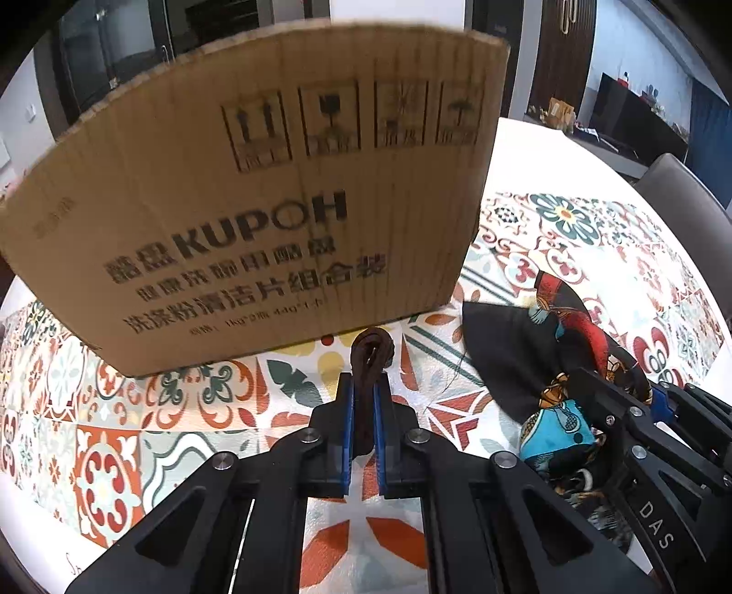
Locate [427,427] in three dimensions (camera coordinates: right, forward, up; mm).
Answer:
(34, 138, -62)

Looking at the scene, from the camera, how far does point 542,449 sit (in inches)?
3.82

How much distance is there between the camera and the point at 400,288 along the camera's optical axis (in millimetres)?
143

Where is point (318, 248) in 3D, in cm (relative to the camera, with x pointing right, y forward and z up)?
(-1.7, 10.7, 2.4)

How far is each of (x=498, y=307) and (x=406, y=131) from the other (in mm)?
138

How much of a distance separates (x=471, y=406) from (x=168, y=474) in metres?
0.186

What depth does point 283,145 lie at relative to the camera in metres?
0.070

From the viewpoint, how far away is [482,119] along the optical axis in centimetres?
7.4

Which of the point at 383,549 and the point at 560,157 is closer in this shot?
the point at 383,549

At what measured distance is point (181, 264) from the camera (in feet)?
0.303

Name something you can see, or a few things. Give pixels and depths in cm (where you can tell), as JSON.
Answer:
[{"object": "brown hair band", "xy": [369, 366]}, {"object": "big cardboard box", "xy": [256, 220], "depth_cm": 8.9}]

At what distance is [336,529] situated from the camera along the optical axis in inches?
4.26

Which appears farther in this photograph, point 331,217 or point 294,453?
point 331,217

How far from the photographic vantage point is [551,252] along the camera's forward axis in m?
0.210

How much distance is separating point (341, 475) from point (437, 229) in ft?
0.329

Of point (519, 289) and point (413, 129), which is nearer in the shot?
point (413, 129)

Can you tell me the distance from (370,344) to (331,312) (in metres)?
0.035

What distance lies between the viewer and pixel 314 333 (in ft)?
0.519
